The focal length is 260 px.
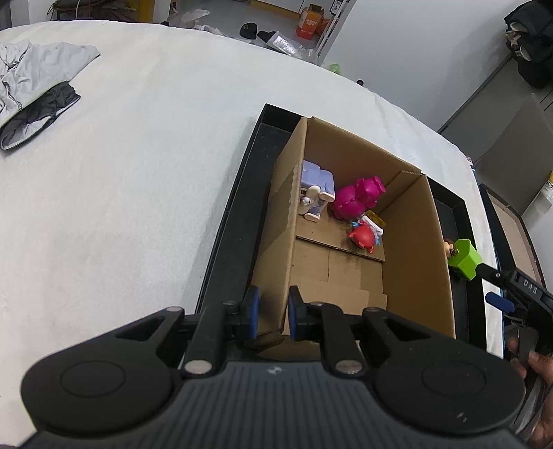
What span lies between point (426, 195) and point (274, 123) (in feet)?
0.742

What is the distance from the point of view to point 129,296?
0.195 meters

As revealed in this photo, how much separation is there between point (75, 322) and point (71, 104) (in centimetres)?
32.1

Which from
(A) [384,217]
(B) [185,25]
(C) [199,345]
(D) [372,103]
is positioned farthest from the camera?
(B) [185,25]

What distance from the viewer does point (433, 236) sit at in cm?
21.0

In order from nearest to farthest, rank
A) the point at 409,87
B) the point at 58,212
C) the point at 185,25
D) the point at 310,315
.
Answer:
the point at 310,315
the point at 58,212
the point at 185,25
the point at 409,87

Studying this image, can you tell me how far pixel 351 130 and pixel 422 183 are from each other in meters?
0.210

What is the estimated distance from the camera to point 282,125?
34.7cm

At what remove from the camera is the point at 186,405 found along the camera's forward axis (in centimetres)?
4.6

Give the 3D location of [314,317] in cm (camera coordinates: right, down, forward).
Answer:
(1.6, 3.5, 10.0)

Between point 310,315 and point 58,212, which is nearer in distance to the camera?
point 310,315

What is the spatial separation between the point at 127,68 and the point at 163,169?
0.265m

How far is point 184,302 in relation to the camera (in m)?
0.210

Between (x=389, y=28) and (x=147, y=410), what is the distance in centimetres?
154.6

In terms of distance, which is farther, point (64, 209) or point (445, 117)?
point (445, 117)

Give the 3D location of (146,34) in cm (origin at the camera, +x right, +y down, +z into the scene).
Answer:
(-28.6, -44.0, 39.4)

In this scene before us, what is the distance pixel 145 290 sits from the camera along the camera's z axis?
20.3 cm

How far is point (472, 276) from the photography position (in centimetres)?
31.3

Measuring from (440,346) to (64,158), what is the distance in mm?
371

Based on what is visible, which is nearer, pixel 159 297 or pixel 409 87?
pixel 159 297

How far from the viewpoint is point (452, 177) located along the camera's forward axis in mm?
469

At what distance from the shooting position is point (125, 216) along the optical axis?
0.741ft

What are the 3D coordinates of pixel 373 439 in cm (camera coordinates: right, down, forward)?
(2.0, 4.2, 3.6)
